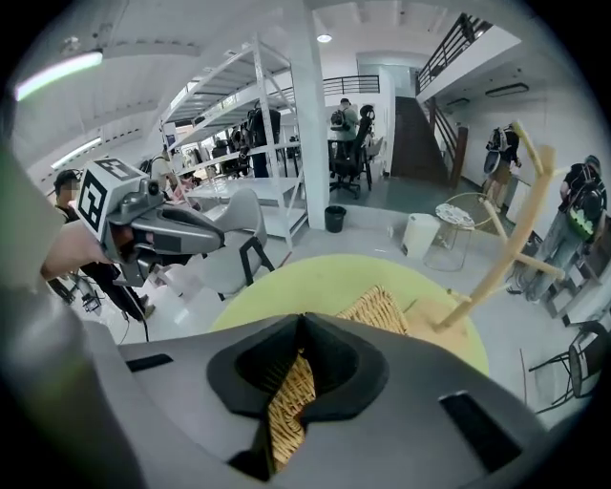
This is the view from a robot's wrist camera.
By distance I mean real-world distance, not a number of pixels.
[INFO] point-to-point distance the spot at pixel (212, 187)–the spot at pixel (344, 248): 201 cm.
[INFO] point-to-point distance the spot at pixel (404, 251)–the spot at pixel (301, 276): 146 cm.
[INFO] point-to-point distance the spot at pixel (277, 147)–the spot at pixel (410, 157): 306 cm.
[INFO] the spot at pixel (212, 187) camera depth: 183 cm.
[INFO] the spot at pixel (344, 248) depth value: 153 cm.
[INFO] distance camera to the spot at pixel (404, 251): 135 cm.
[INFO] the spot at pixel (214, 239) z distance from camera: 15 cm.
